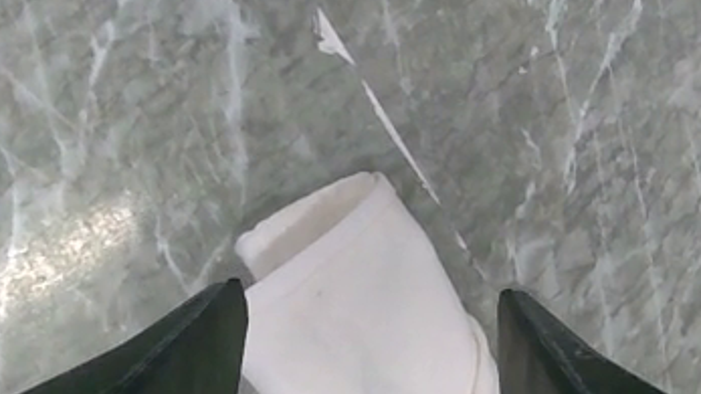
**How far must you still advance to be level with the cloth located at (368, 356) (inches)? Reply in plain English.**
The approach-axis offset between the TCP and the cloth is 3.0 in.

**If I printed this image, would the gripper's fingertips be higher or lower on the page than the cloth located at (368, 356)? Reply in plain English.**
The gripper's fingertips are higher in the image.

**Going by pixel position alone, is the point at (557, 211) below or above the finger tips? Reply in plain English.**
In the picture, the point at (557, 211) is above the finger tips.

